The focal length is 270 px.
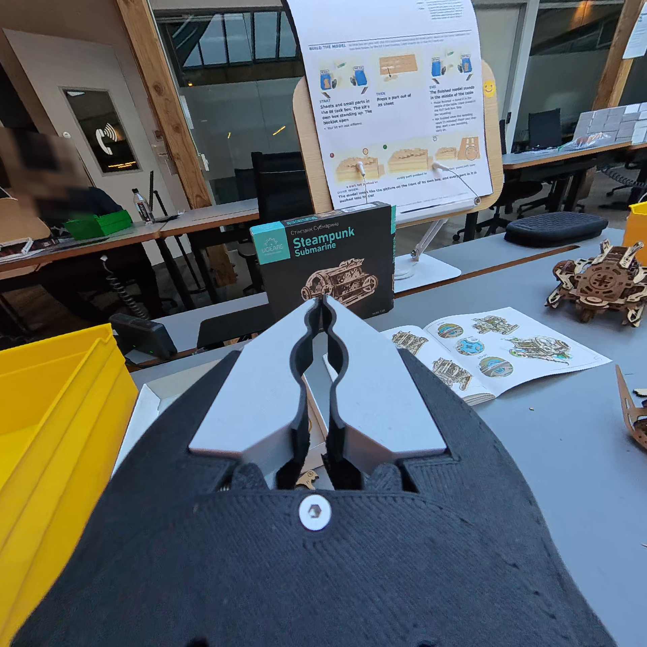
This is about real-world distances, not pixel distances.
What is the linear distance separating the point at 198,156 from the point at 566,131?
6.186 meters

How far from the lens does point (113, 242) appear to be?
4.493 ft

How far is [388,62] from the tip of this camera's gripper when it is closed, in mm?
457

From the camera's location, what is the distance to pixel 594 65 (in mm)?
4400

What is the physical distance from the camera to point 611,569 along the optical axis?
0.168 metres

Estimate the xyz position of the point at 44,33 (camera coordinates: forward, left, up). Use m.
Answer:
(2.832, 2.909, 3.025)

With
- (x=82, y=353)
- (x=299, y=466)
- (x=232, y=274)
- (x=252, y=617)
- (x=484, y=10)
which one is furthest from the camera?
(x=484, y=10)

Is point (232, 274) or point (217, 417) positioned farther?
point (232, 274)

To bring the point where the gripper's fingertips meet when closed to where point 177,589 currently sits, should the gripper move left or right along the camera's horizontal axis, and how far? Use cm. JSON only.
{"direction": "left", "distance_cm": 2.2}

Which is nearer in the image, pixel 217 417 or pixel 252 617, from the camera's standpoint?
pixel 252 617

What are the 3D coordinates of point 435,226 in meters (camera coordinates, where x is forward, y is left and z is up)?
(0.526, -0.218, 0.188)

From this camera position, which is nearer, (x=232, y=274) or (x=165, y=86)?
(x=165, y=86)

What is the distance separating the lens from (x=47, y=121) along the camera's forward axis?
3084mm

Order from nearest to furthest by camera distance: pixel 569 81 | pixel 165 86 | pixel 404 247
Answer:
pixel 165 86, pixel 404 247, pixel 569 81

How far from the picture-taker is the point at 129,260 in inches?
57.60

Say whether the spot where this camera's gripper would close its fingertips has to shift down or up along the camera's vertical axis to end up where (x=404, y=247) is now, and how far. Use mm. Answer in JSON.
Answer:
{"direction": "up", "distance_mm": 846}

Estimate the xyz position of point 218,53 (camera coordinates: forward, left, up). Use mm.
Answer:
(3101, 1199, 3081)

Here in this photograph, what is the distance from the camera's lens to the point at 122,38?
9.966 ft

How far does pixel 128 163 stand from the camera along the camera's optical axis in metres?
3.425

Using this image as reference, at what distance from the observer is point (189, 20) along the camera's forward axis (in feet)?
9.311

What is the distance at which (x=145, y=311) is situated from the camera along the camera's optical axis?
2.190 meters

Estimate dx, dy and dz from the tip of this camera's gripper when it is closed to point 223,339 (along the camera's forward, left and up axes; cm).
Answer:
(30.3, 16.6, -4.2)

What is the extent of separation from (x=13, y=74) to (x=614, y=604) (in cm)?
527.6

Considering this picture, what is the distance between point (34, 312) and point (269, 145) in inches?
129.40

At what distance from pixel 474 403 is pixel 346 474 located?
151 mm

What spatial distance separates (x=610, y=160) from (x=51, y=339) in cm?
358.7

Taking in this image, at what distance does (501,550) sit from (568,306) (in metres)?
0.493
